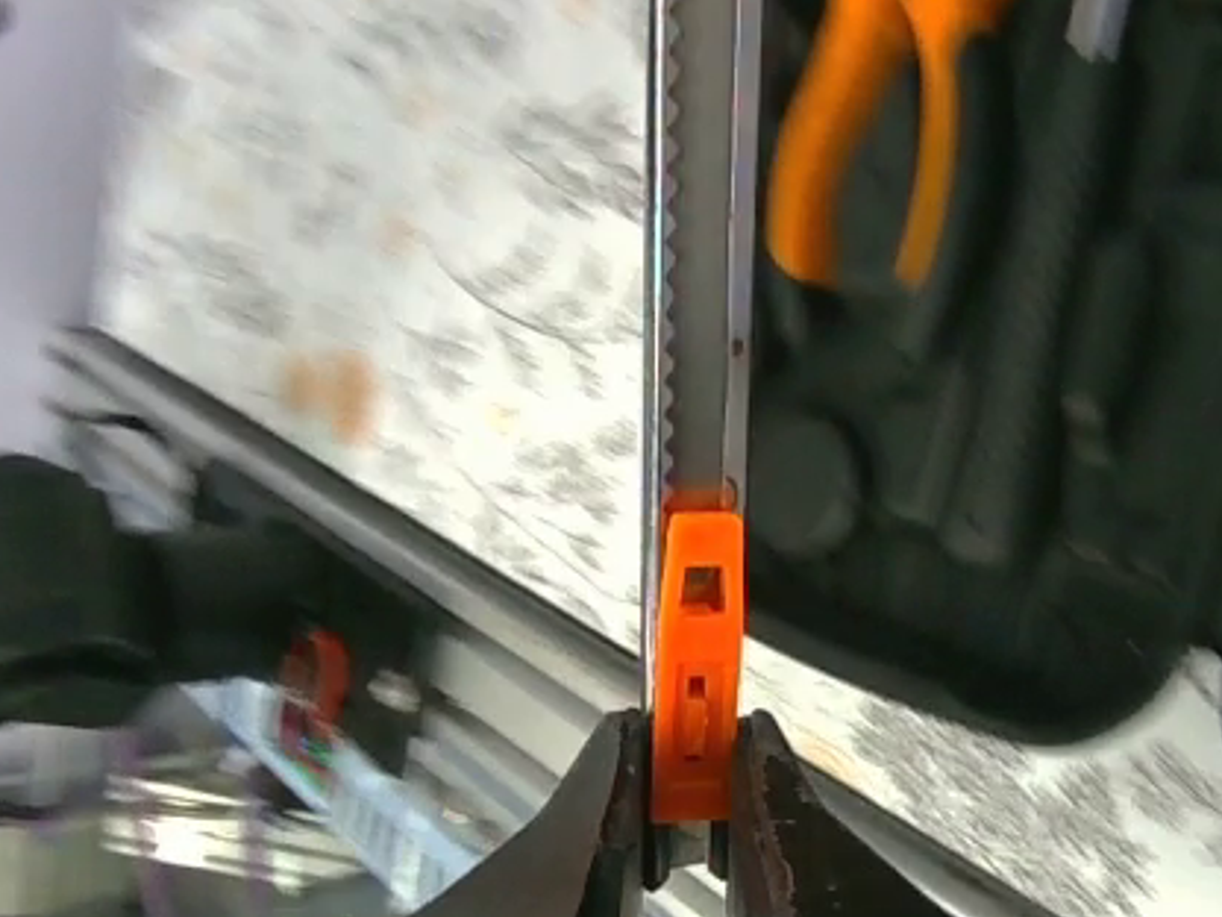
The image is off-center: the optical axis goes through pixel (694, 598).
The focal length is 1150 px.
Question: Determine the vector, in cm, from the camera's origin to the orange latch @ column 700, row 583, with components along x right, y up, z backward.
Answer: (0.1, 0.2, -12.3)

